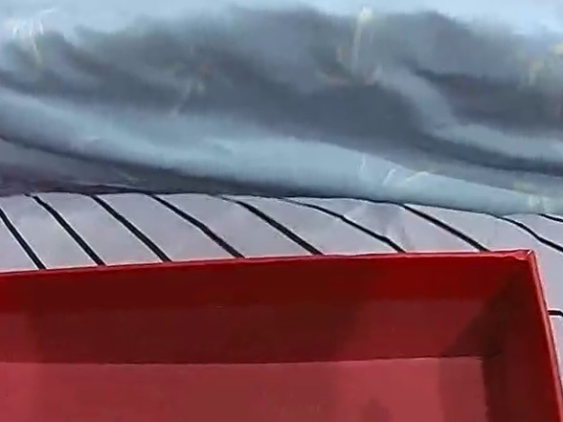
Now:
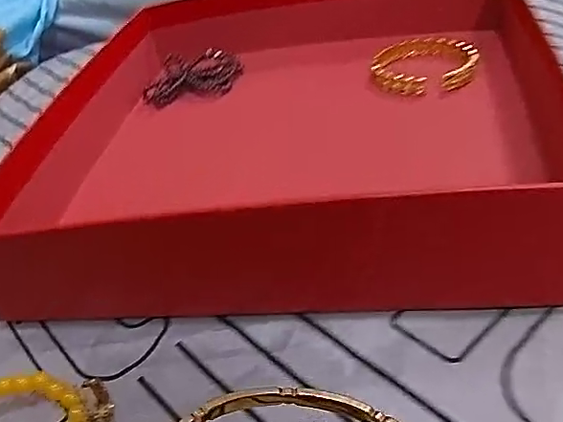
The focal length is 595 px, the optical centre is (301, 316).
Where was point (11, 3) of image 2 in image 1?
out of view
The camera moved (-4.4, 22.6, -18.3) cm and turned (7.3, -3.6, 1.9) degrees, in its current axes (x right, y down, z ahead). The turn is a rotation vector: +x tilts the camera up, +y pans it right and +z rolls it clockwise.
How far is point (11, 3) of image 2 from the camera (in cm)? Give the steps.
Same point in image 1: out of view, so can't triangulate
Estimated depth ≈ 50.9 cm
